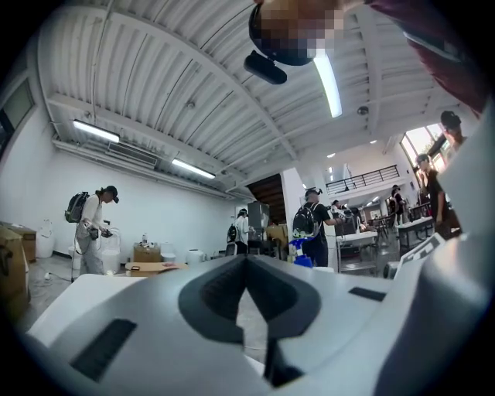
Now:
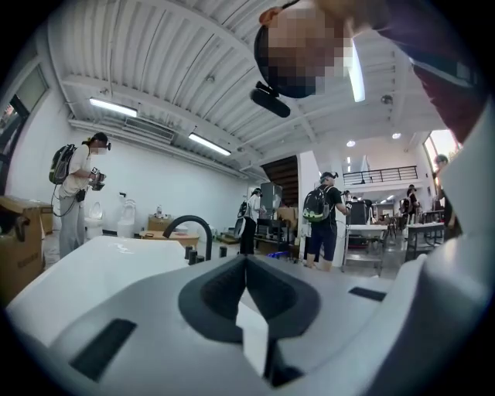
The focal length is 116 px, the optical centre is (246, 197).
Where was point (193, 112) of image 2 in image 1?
[176, 137]
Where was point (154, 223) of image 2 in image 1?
[140, 253]
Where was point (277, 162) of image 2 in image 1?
[261, 181]
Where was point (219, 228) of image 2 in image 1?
[208, 252]
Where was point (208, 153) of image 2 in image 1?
[192, 176]
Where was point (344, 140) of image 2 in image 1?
[324, 153]
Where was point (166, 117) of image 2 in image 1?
[149, 143]
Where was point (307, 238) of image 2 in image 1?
[299, 256]
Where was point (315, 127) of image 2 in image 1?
[296, 145]
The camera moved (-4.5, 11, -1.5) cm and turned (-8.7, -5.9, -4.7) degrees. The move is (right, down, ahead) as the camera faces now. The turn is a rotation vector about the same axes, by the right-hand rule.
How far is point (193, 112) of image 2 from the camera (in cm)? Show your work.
In image 1: (176, 137)
Lens distortion: too large to triangulate
Estimated depth ≈ 199.8 cm
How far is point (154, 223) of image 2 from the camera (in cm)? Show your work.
In image 1: (140, 253)
Lens distortion: too large to triangulate
Estimated depth ≈ 214.3 cm
